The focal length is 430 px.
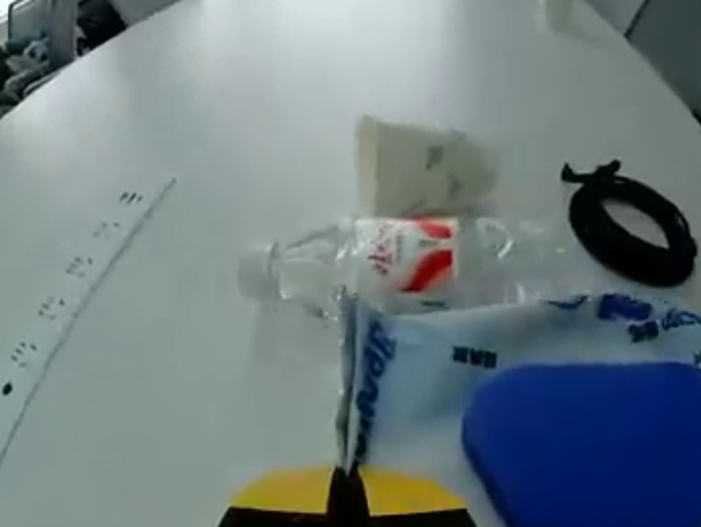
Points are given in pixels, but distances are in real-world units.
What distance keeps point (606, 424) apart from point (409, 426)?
2.63 inches

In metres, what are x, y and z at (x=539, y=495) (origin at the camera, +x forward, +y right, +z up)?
(0.105, 0.055, -0.069)

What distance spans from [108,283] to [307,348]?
17.9 centimetres

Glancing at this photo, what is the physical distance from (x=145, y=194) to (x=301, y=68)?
252 millimetres

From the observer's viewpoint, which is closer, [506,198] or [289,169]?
[506,198]

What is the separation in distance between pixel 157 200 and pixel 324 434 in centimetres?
26.2

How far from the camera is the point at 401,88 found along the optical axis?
0.422 meters

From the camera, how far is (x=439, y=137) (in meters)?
0.250

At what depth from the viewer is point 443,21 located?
564 millimetres

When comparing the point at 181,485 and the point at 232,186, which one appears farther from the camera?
the point at 232,186

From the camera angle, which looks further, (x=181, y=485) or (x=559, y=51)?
(x=559, y=51)

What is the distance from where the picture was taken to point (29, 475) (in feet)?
0.670

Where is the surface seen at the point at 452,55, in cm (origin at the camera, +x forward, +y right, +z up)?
(46.8, 12.0, 25.0)

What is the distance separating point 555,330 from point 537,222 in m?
0.138

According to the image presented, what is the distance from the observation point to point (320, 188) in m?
0.331

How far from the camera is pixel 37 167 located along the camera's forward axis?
1.557 ft

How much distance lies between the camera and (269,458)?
20.4 cm

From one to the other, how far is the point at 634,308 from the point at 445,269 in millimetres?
93

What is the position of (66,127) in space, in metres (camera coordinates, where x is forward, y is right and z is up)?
(0.541, -0.444, 0.209)

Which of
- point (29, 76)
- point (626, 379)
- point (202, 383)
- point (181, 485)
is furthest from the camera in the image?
point (29, 76)

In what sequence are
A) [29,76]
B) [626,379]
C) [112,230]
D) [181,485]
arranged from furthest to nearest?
1. [29,76]
2. [112,230]
3. [181,485]
4. [626,379]

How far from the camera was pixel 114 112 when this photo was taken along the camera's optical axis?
52.3cm

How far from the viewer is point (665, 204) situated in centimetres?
26.2
